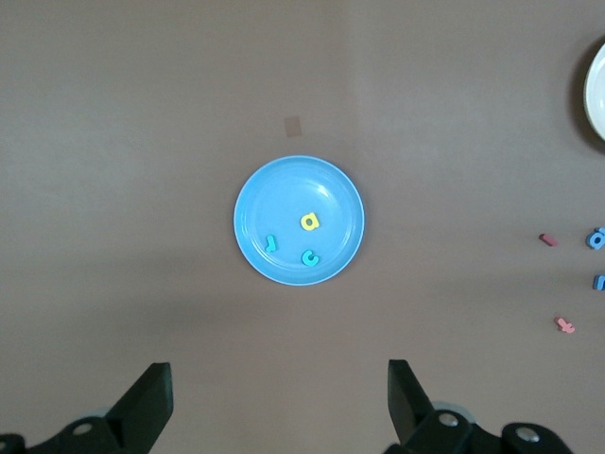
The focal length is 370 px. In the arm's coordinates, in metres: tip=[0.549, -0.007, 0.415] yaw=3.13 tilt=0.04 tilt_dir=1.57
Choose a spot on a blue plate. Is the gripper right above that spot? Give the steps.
Blue plate: pixel (290, 188)
Going straight down, the gripper lands at: (299, 235)
Gap right in the picture: about -0.012 m
Gap up in the picture: about 0.074 m
Picture right, in the arm's axes = (cos(yaw), sin(yaw)) = (cos(3.13), sin(3.13)) = (-1.000, 0.012)
Picture up, in the arm's axes = (-sin(yaw), cos(yaw)) = (-0.012, -1.000)
Move = gap right * picture right + gap up * picture up = -0.012 * (-1.000, 0.012) + 0.074 * (-0.012, -1.000) = (0.011, -0.074) m
Goal = tip + move = (0.549, -0.007) + (0.011, -0.074) = (0.560, -0.081) m
Length of the move = sqrt(0.011^2 + (-0.074)^2) = 0.075 m
Lined up (within 0.02 m)? 0.075 >= 0.02, so no
